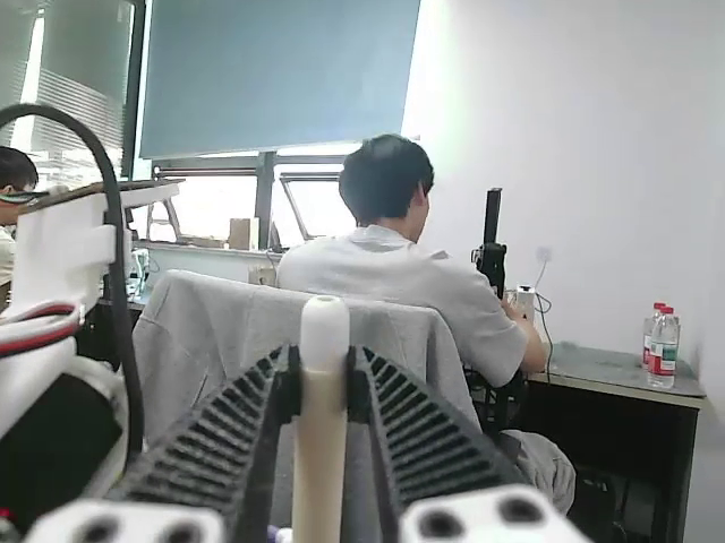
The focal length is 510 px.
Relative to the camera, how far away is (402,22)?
227.6cm

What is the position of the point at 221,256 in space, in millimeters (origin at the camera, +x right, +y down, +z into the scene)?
(-744, -48, 2843)

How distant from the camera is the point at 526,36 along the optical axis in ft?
6.48

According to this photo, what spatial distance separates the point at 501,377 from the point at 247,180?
214.3cm

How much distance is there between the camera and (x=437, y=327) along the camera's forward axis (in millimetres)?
636

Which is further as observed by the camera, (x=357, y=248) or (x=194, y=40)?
(x=194, y=40)

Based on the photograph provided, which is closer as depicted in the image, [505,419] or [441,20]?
[505,419]

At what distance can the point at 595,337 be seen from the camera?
1.80 meters

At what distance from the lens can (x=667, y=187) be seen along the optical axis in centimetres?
170.7

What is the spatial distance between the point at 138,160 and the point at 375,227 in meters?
2.67

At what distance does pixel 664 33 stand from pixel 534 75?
43.2cm

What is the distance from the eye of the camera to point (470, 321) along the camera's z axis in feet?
2.90

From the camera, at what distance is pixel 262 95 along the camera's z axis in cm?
269.1

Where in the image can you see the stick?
[323,341]

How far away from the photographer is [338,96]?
245.5 cm

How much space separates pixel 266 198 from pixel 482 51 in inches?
50.32

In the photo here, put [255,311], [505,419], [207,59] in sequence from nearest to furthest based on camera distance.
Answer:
[255,311]
[505,419]
[207,59]

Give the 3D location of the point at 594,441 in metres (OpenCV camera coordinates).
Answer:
(0.652, 0.485, 1.414)
